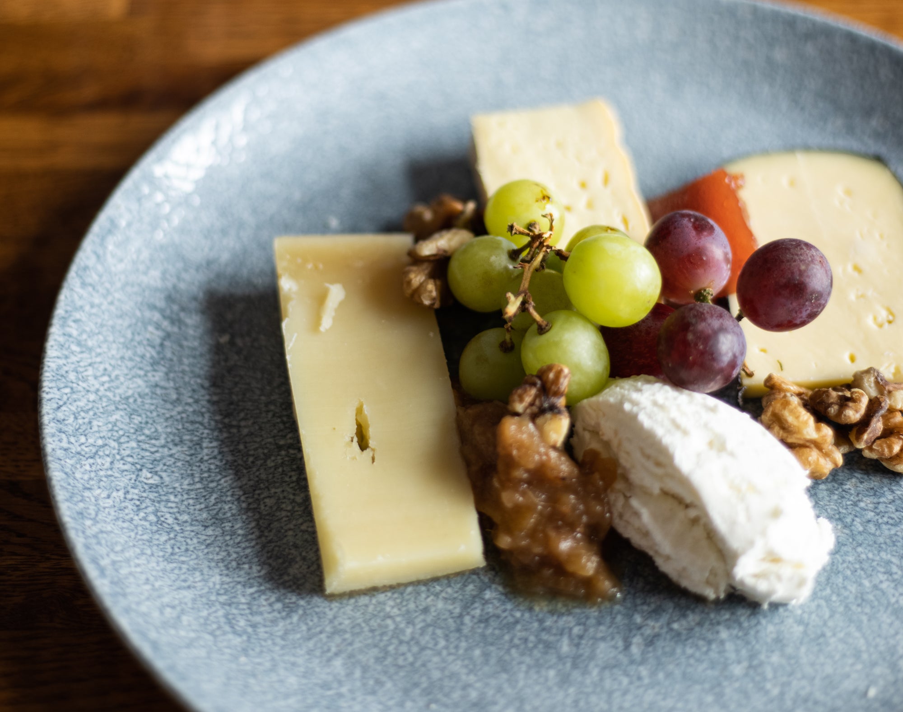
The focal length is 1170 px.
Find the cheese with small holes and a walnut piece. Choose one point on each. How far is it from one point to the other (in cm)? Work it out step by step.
Cheese with small holes: pixel (373, 414), depth: about 24.8 cm
Walnut piece: pixel (435, 247), depth: about 26.3 cm
Difference in the image plane: about 3.9 cm
Depth difference = 26.3 - 24.8 = 1.5 cm
Total distance = sqrt(difference in the image plane^2 + depth difference^2) = sqrt(3.9^2 + 1.5^2) = 4.2 cm
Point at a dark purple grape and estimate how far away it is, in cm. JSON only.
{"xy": [784, 284], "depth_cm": 24.1}
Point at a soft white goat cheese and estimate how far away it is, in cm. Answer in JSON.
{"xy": [705, 491], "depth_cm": 22.3}
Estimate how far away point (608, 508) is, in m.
0.237
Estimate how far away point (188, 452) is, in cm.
25.3
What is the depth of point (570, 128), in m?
0.302
